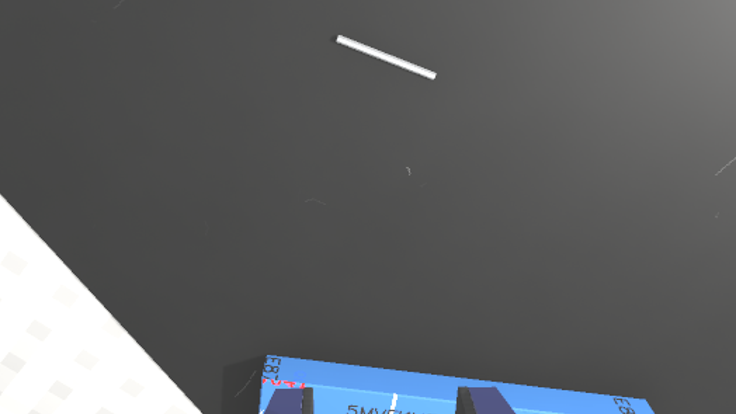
Question: Is the point at (548, 83) more distant from the camera than 4.8 in? Write 1 for yes and 0 for no.
Answer: 1

Question: Depth reading at the point at (190, 285) in inches?
Answer: Approximately 11.1 in.

Question: What depth does the camera see the point at (561, 250) at in inches?
Answer: Approximately 11.0 in.

Question: How far apart are the point at (561, 250) and the point at (646, 191) in real space, point to point in inches?
Answer: Roughly 1.8 in in a straight line.

Question: Looking at this photo, what's the depth of the point at (646, 191) in inches?
Answer: The point at (646, 191) sits about 10.5 in away.

Question: For this image, determine the depth of the point at (698, 357). Answer in inches.
Answer: Maybe 12.1 in.

Question: Is the point at (577, 119) less than 20 in from the camera? Write 1 for yes and 0 for no.
Answer: 1

Question: Check whether the distance from the camera to the point at (638, 299) is below 30 in. Write 1 for yes and 0 for no.
Answer: 1

